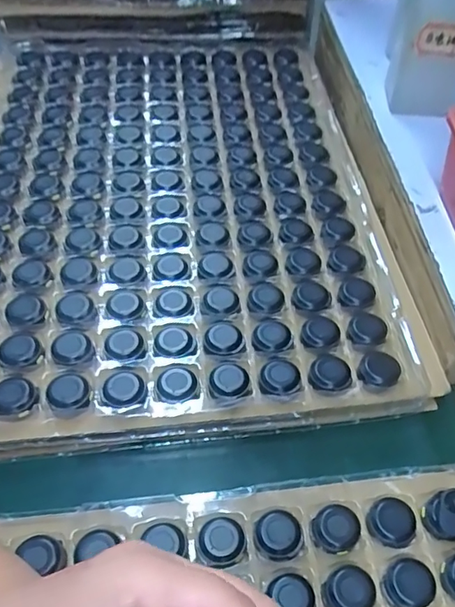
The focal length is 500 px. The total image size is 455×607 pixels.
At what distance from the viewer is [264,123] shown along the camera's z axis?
0.550 m

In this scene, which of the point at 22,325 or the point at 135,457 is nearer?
the point at 135,457

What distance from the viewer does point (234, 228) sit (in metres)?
0.448

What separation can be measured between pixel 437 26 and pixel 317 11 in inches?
9.60

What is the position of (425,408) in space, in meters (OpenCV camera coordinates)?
(0.148, 0.080, 0.356)

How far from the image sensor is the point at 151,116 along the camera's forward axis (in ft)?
1.845

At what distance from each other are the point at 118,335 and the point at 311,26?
482 millimetres

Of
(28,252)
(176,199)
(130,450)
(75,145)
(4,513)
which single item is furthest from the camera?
(75,145)

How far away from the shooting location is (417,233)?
0.399 metres

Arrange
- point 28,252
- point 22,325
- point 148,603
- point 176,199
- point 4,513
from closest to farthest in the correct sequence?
point 148,603 → point 4,513 → point 22,325 → point 28,252 → point 176,199

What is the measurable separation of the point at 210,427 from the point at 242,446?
0.101 feet

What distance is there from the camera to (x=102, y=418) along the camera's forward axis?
0.328 metres

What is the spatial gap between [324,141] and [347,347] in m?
0.253

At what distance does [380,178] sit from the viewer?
1.546 ft

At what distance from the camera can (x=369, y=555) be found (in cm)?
27.6

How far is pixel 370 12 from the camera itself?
60.7 cm

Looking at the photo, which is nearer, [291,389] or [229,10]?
[291,389]

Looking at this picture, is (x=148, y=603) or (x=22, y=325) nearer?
(x=148, y=603)

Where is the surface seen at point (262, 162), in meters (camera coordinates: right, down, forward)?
(0.035, -0.128, 0.511)

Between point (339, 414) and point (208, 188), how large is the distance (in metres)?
0.248

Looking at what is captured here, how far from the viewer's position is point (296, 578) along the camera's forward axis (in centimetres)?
26.9

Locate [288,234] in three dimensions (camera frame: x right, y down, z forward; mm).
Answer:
(54, -55, 445)

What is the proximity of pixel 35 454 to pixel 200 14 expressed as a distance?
568 millimetres
